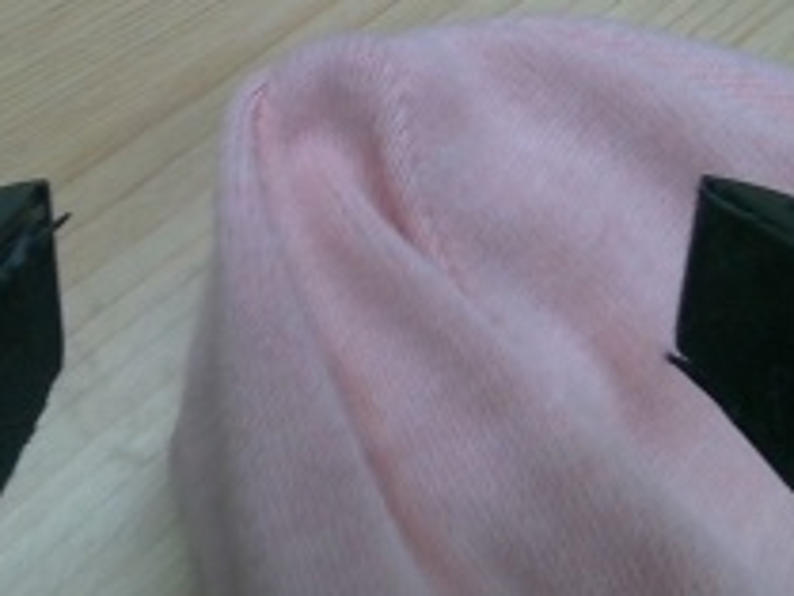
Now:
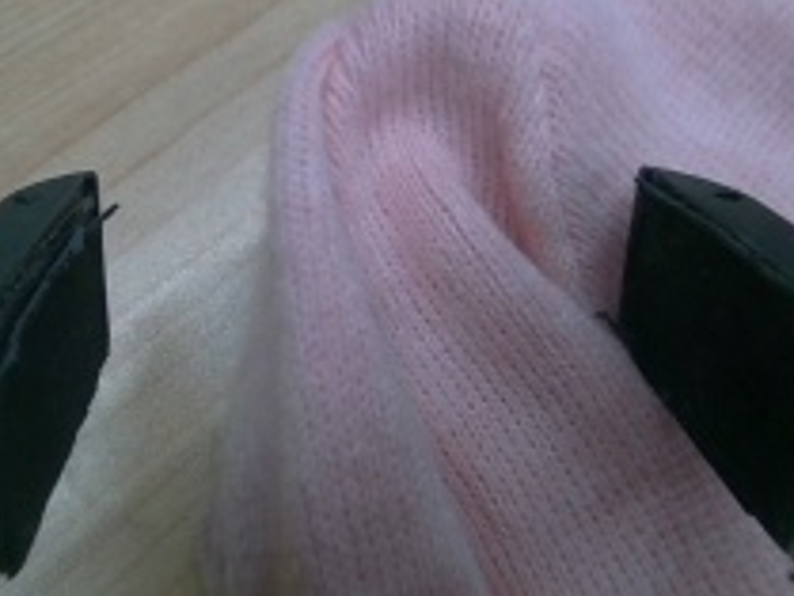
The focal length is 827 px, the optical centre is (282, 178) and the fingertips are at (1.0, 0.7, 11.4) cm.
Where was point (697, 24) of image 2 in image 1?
[518, 70]
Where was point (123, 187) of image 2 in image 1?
[116, 209]
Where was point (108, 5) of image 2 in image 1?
[112, 71]
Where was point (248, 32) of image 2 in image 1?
[218, 90]
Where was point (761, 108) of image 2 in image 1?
[566, 126]
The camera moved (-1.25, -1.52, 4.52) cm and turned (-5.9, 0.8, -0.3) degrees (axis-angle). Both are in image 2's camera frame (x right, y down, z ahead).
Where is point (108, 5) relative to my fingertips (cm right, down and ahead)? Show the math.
Same point in image 1: (112, 71)
Lens distortion: small
Without the rotation = (112, 71) rotated by (5.9, -0.8, 0.3) degrees = (97, -18)
Shift in y = -18 − 5 = -23 px
Pixels from centre = -18 − 178 = -196 px
Depth = (focal length × move down − pixels from centre × move ahead) ÷ shift = (827 × (-1.52) − (-196) × 4.52) ÷ (-23) = (-1257.04 − (-885.92)) ÷ (-23) = -371.12 ÷ (-23) = 16.1 cm
Right of the camera = (x − centre x) × depth ÷ focal length = (108 − 282) × 16.1 ÷ 827 = -3.4 cm
Down from the camera = (y − centre y) × depth ÷ focal length = (5 − 178) × 16.1 ÷ 827 = -3.4 cm
From the fingertips = (right, down, depth) − fingertips = (-3.4, -3.4, 16.1) − (1.0, 0.7, 11.4) = (-4.4, -4.1, 4.7) cm
Between the fingers? no
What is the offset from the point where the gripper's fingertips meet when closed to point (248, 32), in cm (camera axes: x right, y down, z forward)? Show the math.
Same point in image 1: (218, 90)
Lens distortion: small
Without the rotation = (218, 90) rotated by (5.9, -0.8, 0.3) degrees = (206, 2)
Shift in x = 206 − 248 = -42 px
Pixels from centre = 206 − 282 = -76 px
Depth = (focal length × move right − pixels from centre × move ahead) ÷ shift = (827 × (-1.25) − (-76) × 4.52) ÷ (-42) = (-1033.75 − (-343.52)) ÷ (-42) = -690.23 ÷ (-42) = 16.4 cm
Right of the camera = (x − centre x) × depth ÷ focal length = (248 − 282) × 16.4 ÷ 827 = -0.7 cm
Down from the camera = (y − centre y) × depth ÷ focal length = (32 − 178) × 16.4 ÷ 827 = -2.9 cm
From the fingertips = (right, down, depth) − fingertips = (-0.7, -2.9, 16.4) − (1.0, 0.7, 11.4) = (-1.7, -3.6, 5.0) cm
Between the fingers? no
